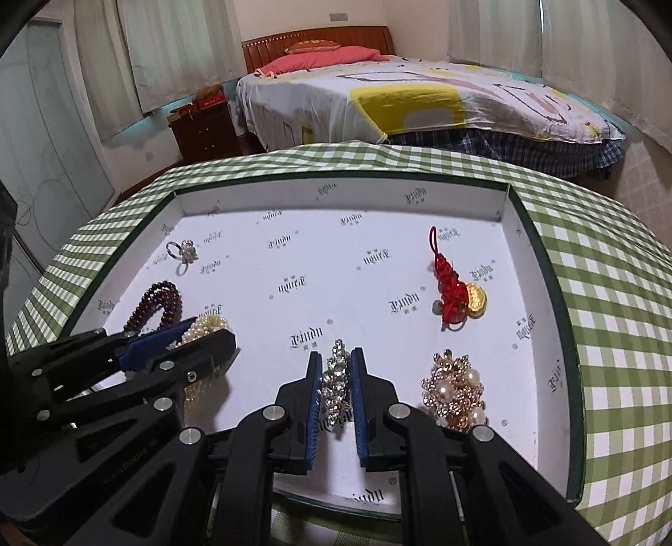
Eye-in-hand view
larger camera distance point column 336, row 224 or point column 195, row 103: Point column 195, row 103
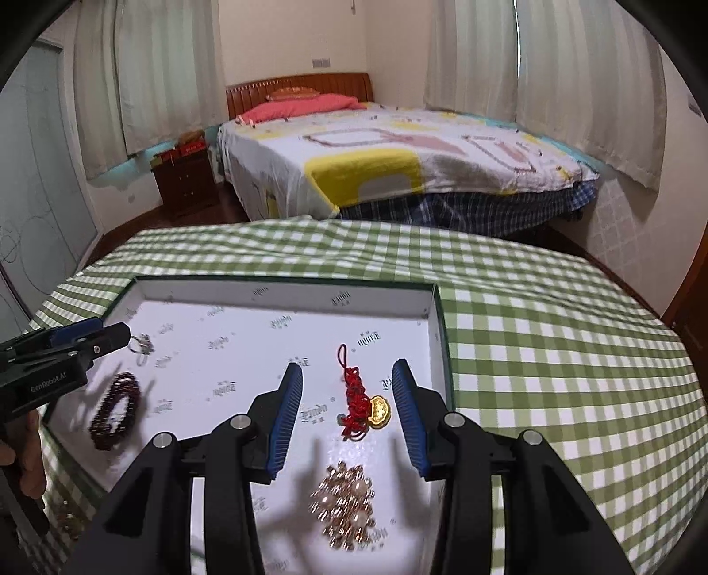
larger camera distance point column 560, row 378 or point column 522, row 173: Point column 522, row 173
